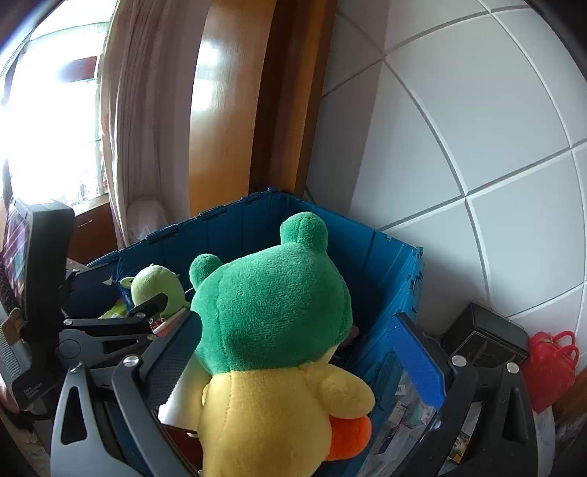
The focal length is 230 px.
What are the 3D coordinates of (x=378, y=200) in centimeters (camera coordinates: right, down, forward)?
(23.2, -12.9, 57.2)

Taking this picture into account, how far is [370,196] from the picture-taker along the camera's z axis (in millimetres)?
580

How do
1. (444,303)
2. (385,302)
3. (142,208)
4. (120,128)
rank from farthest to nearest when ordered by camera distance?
(142,208) → (120,128) → (444,303) → (385,302)

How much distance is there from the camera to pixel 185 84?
78.5cm

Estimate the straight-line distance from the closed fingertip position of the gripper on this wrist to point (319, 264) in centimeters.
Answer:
3.2

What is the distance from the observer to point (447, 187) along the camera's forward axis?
17.88 inches

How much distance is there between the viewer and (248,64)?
0.43 m

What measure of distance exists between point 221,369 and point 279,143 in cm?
55.3

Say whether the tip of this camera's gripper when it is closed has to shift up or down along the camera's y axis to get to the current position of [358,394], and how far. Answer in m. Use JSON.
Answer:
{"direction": "down", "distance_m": 0.039}

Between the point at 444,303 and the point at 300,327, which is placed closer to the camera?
the point at 300,327

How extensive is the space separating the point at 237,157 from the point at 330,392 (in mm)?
604

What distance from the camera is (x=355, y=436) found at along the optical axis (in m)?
0.09

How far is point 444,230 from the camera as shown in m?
0.50

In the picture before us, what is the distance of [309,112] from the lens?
0.48 metres

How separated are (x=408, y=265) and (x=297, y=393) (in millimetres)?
410

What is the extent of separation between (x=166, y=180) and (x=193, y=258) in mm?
991

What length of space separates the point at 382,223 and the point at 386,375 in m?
0.47

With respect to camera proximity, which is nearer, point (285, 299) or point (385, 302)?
point (285, 299)

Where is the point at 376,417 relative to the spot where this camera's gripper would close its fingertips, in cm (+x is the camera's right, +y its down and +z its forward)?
(7.7, 12.2, 2.7)

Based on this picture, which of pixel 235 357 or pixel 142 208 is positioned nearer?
pixel 235 357

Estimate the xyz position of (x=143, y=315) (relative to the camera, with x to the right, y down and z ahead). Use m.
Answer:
(-0.113, 0.050, 0.138)

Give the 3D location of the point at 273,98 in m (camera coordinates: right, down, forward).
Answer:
(-0.053, -0.392, 0.494)

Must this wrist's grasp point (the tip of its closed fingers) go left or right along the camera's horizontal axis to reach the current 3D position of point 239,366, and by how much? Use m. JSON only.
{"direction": "left", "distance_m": 0.030}

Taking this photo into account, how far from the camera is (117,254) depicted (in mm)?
267

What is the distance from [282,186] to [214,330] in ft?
1.71

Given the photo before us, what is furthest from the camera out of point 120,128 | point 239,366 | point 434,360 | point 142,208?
point 142,208

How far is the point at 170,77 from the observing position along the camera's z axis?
31.74 inches
